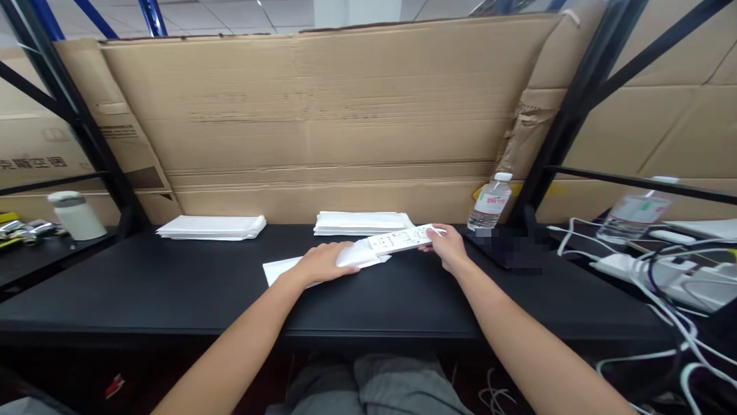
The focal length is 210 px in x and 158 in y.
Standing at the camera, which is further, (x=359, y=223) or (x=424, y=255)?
(x=359, y=223)

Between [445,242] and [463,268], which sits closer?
[463,268]

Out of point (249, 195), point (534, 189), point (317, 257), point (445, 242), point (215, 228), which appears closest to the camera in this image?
point (317, 257)

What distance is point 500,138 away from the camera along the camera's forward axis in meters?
0.610

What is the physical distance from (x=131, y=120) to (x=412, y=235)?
76.1 cm

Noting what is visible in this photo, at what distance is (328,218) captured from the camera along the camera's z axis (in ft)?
1.862

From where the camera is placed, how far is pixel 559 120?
1.864 ft

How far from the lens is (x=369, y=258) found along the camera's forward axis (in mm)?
457

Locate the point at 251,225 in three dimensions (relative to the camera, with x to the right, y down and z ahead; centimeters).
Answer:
(-31.9, 6.7, 53.6)

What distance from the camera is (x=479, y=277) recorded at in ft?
1.260

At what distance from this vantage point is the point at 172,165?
1.603 feet

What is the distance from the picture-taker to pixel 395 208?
657mm

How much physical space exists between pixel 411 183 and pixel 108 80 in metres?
0.782

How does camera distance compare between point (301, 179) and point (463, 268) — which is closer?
point (463, 268)

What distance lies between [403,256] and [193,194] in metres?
0.617

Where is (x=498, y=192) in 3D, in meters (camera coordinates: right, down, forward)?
(0.318, -0.052, 0.602)

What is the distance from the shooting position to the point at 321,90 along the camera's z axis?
465 millimetres

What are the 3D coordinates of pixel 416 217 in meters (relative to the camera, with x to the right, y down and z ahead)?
(0.136, 0.038, 0.680)

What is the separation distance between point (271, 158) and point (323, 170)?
0.484 feet

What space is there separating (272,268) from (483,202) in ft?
1.830

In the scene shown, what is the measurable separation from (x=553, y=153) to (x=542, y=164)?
39 mm

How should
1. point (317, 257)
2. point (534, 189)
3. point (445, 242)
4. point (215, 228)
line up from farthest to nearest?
point (534, 189) → point (215, 228) → point (445, 242) → point (317, 257)

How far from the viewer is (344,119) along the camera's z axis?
0.514 metres
